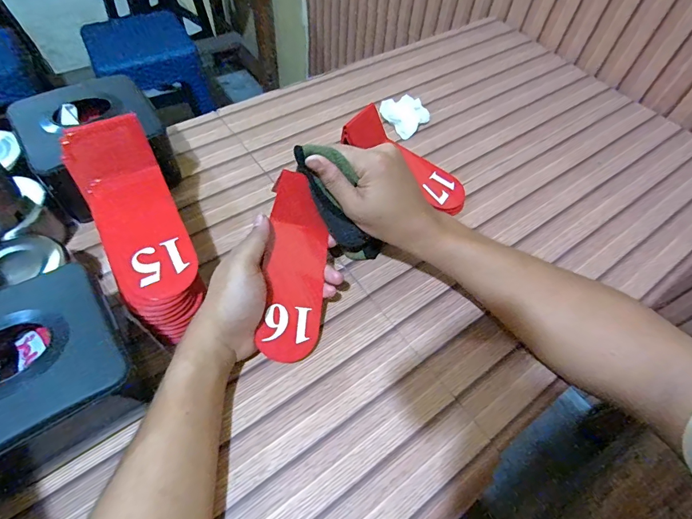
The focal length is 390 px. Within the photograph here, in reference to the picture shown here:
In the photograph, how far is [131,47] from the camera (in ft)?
3.859

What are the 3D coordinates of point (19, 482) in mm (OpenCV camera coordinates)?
(-228, 155, 280)

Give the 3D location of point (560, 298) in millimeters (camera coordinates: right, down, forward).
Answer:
(185, 34, 338)

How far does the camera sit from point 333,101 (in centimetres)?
58.7

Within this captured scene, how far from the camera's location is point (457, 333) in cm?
38.9

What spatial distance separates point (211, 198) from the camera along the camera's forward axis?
1.524 feet

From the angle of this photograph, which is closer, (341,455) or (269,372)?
(341,455)

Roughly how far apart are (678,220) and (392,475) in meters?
0.474

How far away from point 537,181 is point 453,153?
0.114 metres

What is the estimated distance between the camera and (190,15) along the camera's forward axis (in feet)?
5.642

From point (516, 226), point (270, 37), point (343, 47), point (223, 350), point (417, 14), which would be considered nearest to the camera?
point (223, 350)

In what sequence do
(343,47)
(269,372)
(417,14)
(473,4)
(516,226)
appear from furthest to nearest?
(343,47) → (417,14) → (473,4) → (516,226) → (269,372)

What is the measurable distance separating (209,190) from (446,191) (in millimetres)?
287

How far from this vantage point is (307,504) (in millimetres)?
303

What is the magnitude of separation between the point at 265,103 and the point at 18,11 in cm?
170.7

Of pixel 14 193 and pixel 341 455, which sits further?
pixel 14 193

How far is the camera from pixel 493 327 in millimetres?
388

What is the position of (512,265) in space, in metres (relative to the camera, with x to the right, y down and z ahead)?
(0.151, 0.006, 0.355)

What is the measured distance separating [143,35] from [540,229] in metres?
1.275

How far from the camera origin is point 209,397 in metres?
0.298

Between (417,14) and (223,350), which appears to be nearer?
(223,350)

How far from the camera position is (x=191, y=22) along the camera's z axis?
5.848 feet

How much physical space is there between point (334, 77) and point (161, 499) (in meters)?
0.585
